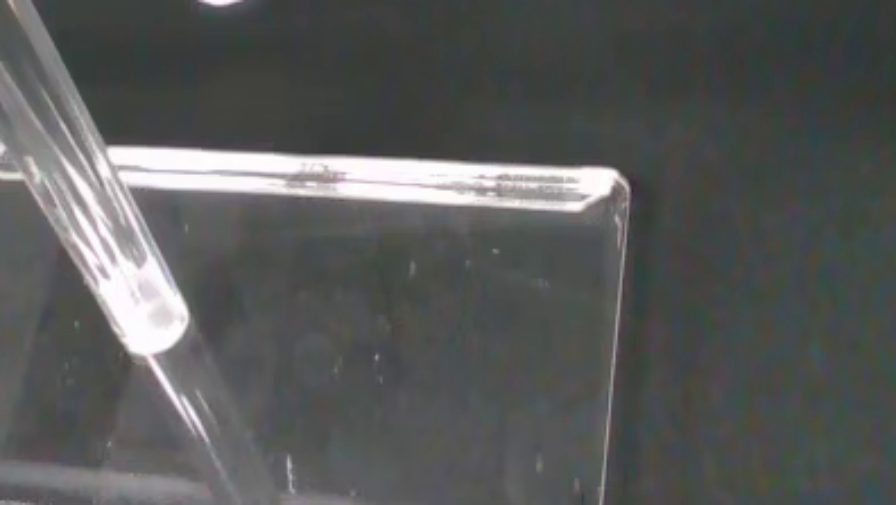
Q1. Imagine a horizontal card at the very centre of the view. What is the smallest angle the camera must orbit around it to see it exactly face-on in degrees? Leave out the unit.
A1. 35

